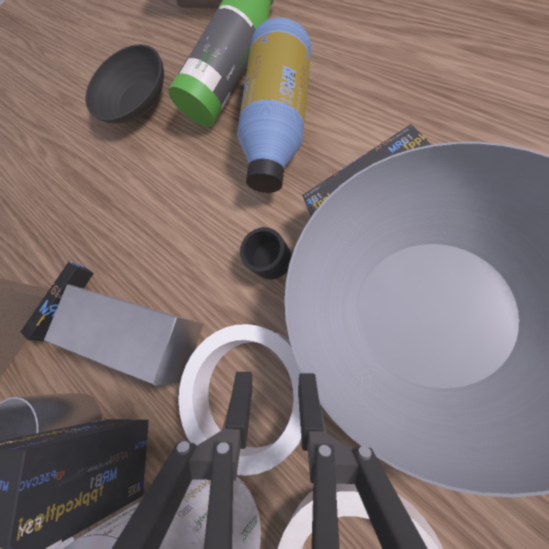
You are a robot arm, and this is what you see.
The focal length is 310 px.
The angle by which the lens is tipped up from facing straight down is 23 deg.
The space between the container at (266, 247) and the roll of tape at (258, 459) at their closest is 4.0 centimetres.
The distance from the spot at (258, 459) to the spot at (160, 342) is 10.4 centimetres.
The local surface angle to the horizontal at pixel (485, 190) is 57 deg.
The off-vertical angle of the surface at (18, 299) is 0 deg.
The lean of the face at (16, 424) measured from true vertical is 1 deg.
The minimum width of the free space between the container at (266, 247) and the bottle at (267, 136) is 3.8 centimetres.
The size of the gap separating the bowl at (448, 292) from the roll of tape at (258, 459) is 2.1 centimetres.
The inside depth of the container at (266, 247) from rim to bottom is 2.2 centimetres.
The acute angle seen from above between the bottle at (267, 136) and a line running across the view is 84 deg.
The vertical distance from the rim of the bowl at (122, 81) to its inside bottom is 2.5 centimetres.
